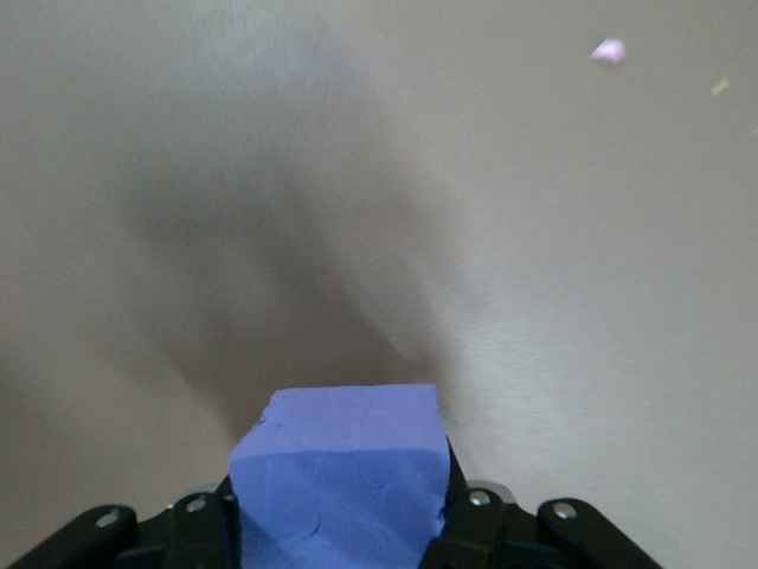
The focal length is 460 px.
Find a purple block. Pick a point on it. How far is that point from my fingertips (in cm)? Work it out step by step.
Where the fingertips would meet: at (351, 453), depth ~ 16.4 cm
Purple block: at (340, 471), depth ~ 11.5 cm
Ahead = object depth - fingertip depth = 11.5 - 16.4 = -4.9 cm
Right of the fingertips ~ 0.0 cm
Down from the fingertips ~ -1.3 cm
Straight-line distance = sqrt(ahead**2 + right**2 + down**2) = sqrt((-4.9)**2 + 0.0**2 + (-1.3)**2) = 5.1 cm
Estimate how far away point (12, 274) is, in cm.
18.9
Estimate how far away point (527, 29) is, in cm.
18.1
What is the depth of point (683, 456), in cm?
19.0
